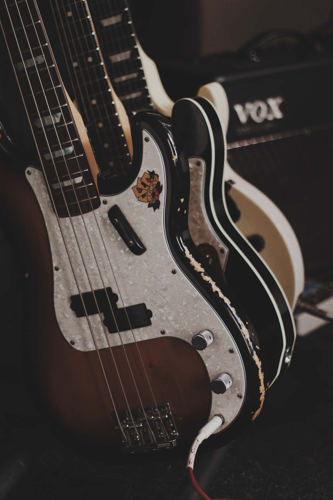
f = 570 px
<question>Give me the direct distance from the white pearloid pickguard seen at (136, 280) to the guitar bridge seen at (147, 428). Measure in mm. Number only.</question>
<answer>199</answer>
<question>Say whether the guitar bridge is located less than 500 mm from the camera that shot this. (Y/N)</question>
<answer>N</answer>
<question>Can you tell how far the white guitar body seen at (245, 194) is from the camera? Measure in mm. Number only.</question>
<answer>972</answer>
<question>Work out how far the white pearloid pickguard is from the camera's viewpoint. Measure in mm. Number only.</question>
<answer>762</answer>
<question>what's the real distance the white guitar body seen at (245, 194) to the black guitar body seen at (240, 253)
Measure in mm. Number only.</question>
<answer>173</answer>
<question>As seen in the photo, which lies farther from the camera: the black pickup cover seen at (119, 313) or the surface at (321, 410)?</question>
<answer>surface at (321, 410)</answer>
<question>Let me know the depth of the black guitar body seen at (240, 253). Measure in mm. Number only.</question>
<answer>833</answer>
